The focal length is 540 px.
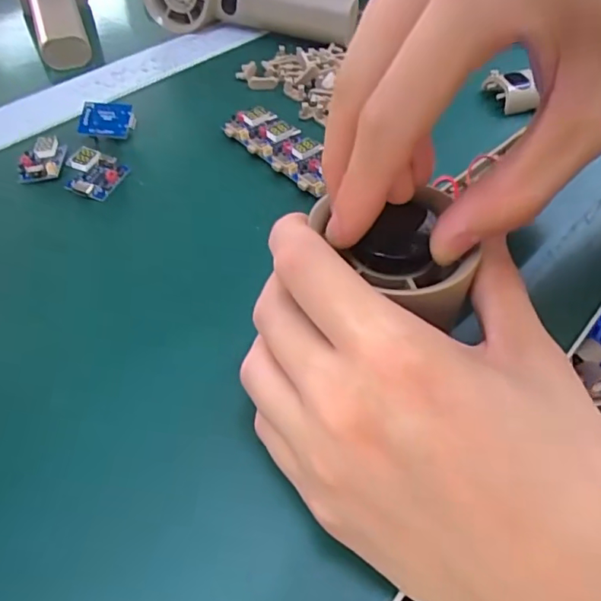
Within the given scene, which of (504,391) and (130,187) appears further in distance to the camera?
(130,187)

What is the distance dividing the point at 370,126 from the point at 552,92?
48 millimetres

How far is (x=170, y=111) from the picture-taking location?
33.3 cm

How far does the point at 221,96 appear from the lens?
34.6cm

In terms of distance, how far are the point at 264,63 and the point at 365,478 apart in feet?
1.007

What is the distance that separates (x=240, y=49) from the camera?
390 millimetres

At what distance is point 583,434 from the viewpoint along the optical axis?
0.139m

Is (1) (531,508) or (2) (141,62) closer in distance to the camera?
(1) (531,508)

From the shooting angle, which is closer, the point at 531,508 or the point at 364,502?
the point at 531,508

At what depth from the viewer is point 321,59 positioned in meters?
0.358

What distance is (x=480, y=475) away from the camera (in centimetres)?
13.1

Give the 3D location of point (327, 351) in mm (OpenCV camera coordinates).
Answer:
(8, 15, 153)

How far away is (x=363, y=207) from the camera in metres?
0.160

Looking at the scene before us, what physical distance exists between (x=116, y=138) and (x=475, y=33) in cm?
23.5

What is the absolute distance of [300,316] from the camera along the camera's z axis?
0.533ft

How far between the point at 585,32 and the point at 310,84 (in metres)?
0.242

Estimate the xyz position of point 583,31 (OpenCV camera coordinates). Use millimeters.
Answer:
(68, -65, 129)

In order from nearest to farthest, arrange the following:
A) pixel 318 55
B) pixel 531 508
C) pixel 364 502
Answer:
pixel 531 508 → pixel 364 502 → pixel 318 55

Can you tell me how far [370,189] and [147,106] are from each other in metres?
0.233

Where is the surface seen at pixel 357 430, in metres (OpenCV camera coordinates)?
(0.015, 0.035, 0.145)

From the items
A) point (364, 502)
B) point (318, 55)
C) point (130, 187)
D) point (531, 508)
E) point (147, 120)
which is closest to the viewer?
point (531, 508)

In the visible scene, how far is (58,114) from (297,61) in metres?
0.157

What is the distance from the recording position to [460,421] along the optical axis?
0.442 feet
